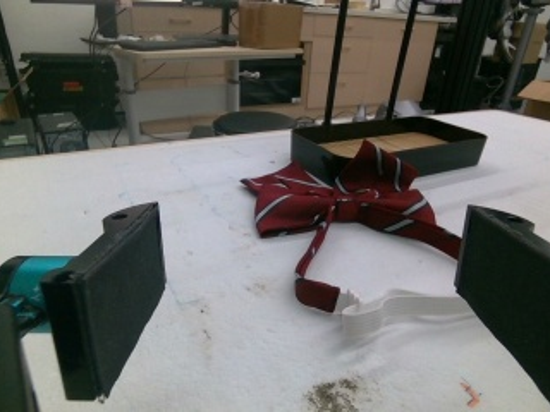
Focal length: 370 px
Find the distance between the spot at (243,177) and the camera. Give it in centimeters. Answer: 34.0cm, roughly.
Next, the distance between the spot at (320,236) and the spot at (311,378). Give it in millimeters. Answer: Roughly 97mm in a straight line.
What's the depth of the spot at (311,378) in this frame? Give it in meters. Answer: About 0.154m.
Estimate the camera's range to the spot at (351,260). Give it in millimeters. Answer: The camera is 232mm from the spot at (351,260).
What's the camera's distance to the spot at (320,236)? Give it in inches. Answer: Maybe 9.3in.
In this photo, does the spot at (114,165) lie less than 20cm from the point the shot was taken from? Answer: Nope.
